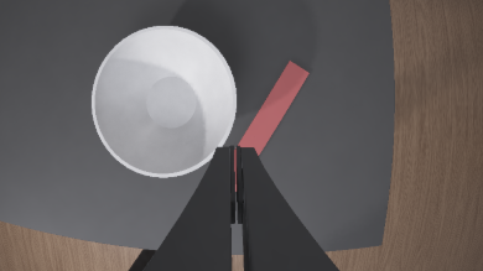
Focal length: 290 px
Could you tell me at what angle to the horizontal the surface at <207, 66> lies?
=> 49 degrees
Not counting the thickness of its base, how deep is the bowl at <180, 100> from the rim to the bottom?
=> 5.8 centimeters
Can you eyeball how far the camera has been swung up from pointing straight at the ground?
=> 5 degrees
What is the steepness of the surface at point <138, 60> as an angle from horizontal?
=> 47 degrees
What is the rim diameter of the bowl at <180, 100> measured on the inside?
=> 17.2 centimeters
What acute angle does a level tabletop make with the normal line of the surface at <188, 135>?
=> 49 degrees
